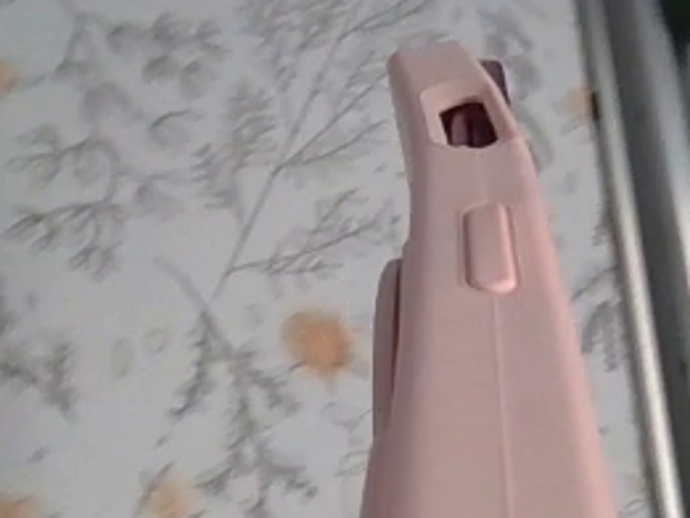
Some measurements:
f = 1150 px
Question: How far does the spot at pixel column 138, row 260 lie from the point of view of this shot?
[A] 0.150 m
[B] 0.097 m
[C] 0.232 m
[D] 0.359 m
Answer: [D] 0.359 m

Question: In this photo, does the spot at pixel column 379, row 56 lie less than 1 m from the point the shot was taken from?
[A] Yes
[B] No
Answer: [A] Yes

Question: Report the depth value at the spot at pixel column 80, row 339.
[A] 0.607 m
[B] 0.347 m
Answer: [B] 0.347 m

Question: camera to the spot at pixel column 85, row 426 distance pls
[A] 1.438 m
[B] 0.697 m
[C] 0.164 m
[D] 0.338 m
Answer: [D] 0.338 m

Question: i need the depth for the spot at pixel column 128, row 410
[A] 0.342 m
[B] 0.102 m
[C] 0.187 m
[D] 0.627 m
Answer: [A] 0.342 m

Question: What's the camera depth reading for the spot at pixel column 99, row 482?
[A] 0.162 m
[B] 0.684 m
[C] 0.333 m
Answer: [C] 0.333 m

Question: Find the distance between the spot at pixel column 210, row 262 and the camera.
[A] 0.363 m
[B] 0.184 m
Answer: [A] 0.363 m

